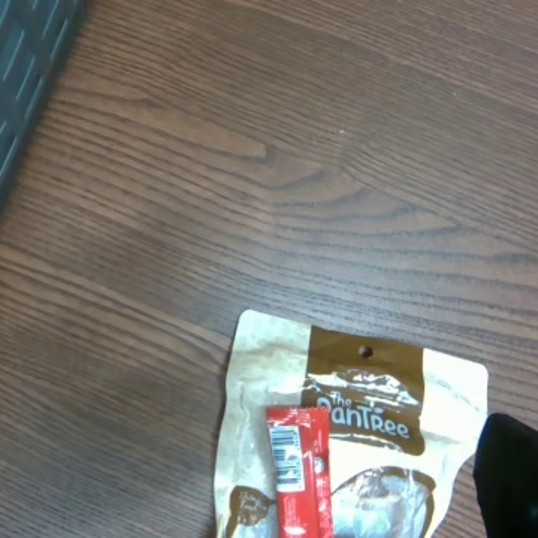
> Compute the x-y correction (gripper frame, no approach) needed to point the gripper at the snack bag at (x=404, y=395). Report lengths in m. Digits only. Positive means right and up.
0.11, -0.11
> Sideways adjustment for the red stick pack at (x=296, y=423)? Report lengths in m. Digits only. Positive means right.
0.05
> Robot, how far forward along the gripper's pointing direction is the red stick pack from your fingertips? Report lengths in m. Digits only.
0.13
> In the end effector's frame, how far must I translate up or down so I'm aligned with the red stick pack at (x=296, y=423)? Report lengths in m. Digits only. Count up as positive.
-0.12
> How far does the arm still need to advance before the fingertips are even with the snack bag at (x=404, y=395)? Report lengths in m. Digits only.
0.15
